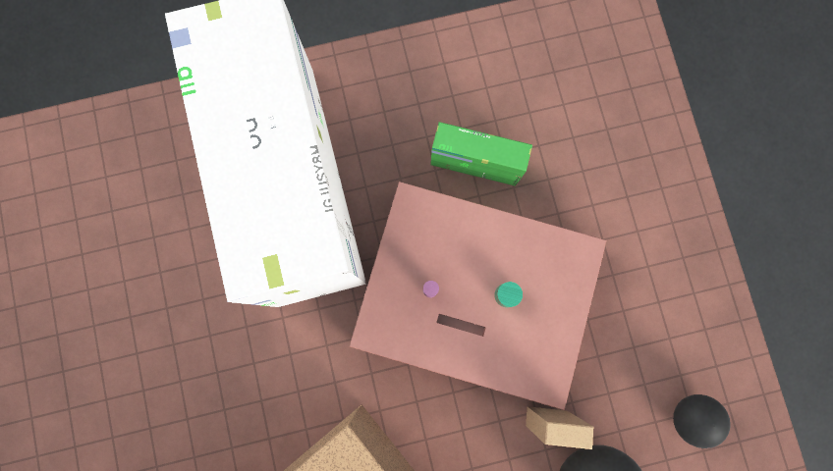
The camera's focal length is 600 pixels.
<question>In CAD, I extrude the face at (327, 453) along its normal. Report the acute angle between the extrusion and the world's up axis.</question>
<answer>0°</answer>
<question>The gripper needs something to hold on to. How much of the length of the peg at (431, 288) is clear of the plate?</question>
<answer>2.4cm</answer>
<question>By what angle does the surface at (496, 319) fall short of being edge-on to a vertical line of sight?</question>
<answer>90°</answer>
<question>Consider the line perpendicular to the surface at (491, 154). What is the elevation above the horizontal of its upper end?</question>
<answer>90°</answer>
